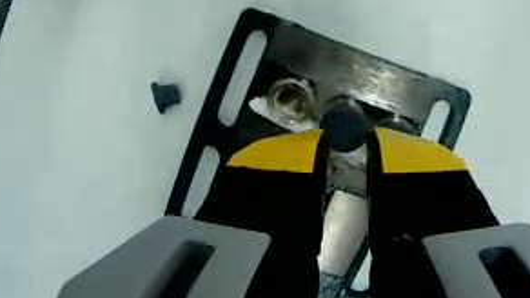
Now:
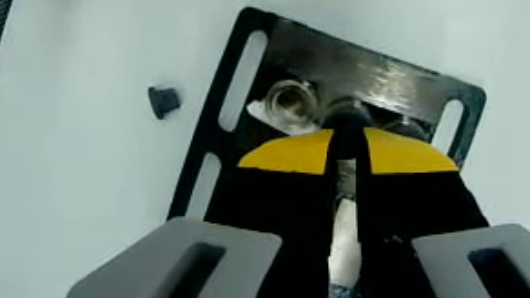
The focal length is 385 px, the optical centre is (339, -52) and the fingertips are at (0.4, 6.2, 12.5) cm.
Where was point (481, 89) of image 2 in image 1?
[467, 91]
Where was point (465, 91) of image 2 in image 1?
[451, 93]
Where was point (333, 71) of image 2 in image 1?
[329, 71]
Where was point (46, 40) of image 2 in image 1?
[47, 36]
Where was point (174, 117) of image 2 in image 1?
[175, 111]
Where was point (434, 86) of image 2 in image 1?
[423, 87]
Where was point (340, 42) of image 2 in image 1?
[335, 44]
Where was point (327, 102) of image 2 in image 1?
[324, 100]
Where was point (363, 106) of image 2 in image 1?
[357, 104]
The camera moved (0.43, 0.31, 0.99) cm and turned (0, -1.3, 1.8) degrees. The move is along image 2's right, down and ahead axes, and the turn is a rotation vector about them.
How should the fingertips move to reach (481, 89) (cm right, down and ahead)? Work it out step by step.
Match in image 1: (467, 91)
Lens distortion: too large to triangulate
Estimated depth ≈ 17.9 cm
Right of the camera ≈ 7.3 cm
Down from the camera ≈ 7.2 cm
Offset = (right, down, depth) − fingertips = (7.3, 7.2, 17.9) − (0.4, 6.2, 12.5) = (6.9, 1.0, 5.4) cm
Would the fingertips close on that exact spot? no
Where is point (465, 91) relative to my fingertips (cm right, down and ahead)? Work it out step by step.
Match in image 1: (451, 93)
Lens distortion: too large to triangulate
Estimated depth ≈ 18.0 cm
Right of the camera ≈ 6.4 cm
Down from the camera ≈ 7.3 cm
Offset = (right, down, depth) − fingertips = (6.4, 7.3, 18.0) − (0.4, 6.2, 12.5) = (6.0, 1.1, 5.5) cm
Would the fingertips close on that exact spot? no
